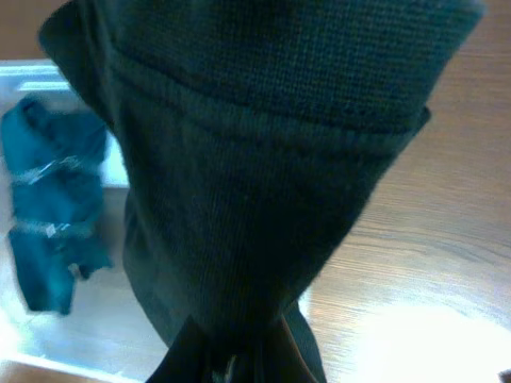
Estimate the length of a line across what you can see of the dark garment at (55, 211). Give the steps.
Real size ~ 21.8 cm
Endpoints: (53, 113), (59, 312)
Apparent size = sqrt((59 - 53)**2 + (312 - 113)**2) = 199 px
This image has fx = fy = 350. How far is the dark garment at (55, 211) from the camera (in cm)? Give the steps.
Distance from the camera = focal length * real size / apparent size = 350 * 21.8 / 199 = 38.3 cm
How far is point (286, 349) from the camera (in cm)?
6.5
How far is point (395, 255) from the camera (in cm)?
36.4
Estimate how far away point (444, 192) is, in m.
0.348
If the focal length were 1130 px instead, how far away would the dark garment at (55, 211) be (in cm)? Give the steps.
Distance from the camera = focal length * real size / apparent size = 1130 * 21.8 / 199 = 123.8 cm
